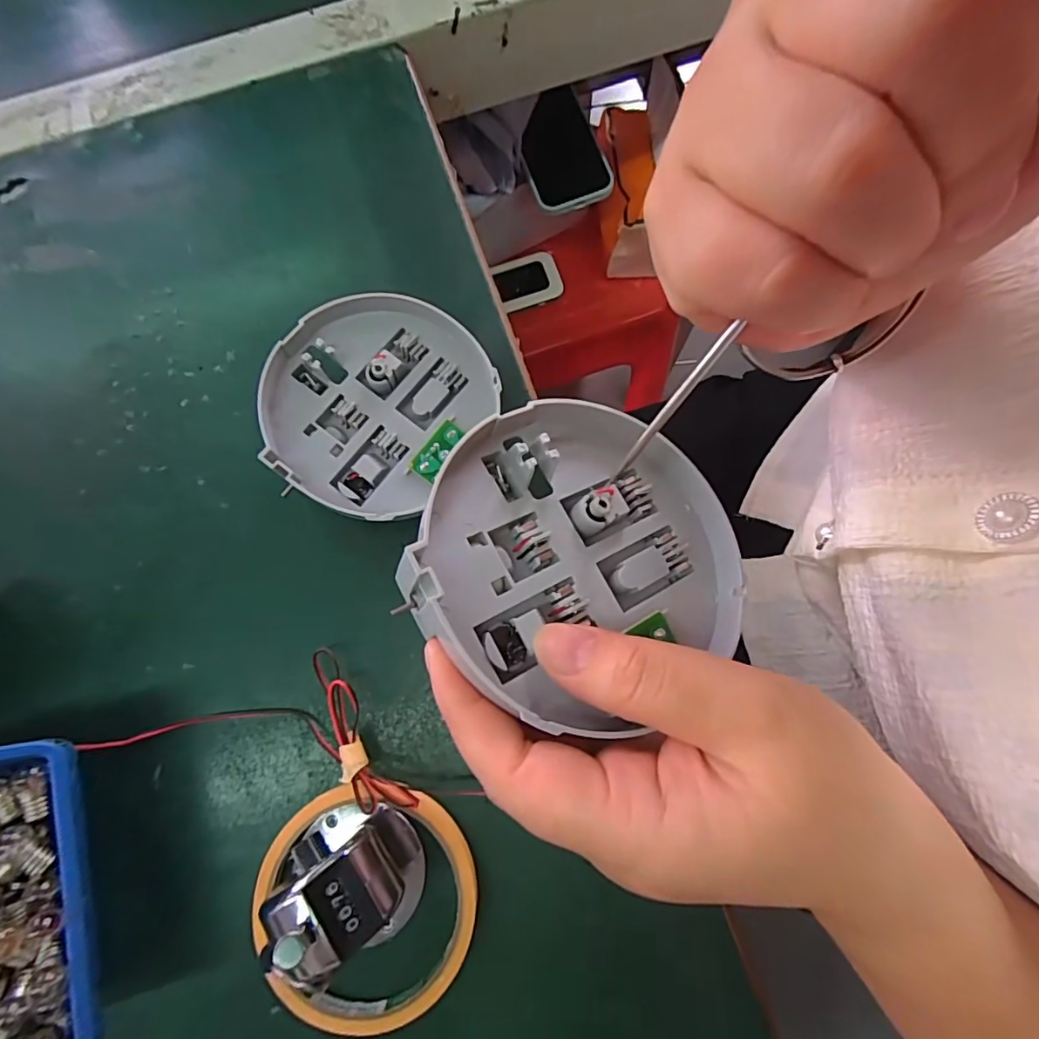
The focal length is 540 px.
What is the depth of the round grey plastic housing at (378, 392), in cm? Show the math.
Edges: (256, 406), (502, 406)
Physical size ≈ 11.7 cm
Size in the image = 502 - 256 = 246 px
Depth = focal length · physical size / size in the image = 540 · 11.7 / 246 = 25.7 cm
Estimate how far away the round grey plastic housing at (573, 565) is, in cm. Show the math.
Edges: (490, 418), (731, 657)
Physical size ≈ 10.9 cm
Size in the image = √((731 - 490)² + (657 - 418)²) = 339 px
Depth = focal length · physical size / size in the image = 540 · 10.9 / 339 = 17.4 cm
